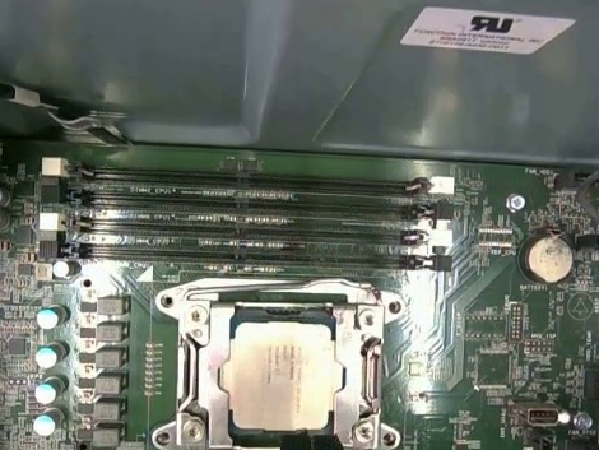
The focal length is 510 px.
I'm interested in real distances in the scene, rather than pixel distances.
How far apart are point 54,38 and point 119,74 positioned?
0.024 metres

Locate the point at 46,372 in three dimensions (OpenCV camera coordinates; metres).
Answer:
(-0.102, 0.060, 0.195)

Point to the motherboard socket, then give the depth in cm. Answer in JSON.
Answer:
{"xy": [277, 374], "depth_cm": 19.9}

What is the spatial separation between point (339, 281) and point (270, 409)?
60 mm

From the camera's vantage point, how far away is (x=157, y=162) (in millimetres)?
206

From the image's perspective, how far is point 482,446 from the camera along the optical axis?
21.6cm

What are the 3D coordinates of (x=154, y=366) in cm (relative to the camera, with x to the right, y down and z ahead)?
(-5.9, 5.8, 20.1)

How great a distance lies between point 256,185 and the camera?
21.0 cm

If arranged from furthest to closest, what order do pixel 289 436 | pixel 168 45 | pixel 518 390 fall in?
pixel 518 390
pixel 289 436
pixel 168 45

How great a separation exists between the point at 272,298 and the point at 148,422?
0.236ft

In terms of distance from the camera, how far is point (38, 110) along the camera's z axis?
171 mm

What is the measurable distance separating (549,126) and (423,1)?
10.1cm

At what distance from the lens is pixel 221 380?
198 millimetres

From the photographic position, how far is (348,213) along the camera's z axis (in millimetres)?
213

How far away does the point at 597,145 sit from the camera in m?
0.199

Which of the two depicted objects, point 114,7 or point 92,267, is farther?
point 92,267

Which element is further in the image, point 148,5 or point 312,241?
point 312,241

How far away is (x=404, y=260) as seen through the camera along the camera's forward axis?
214 mm
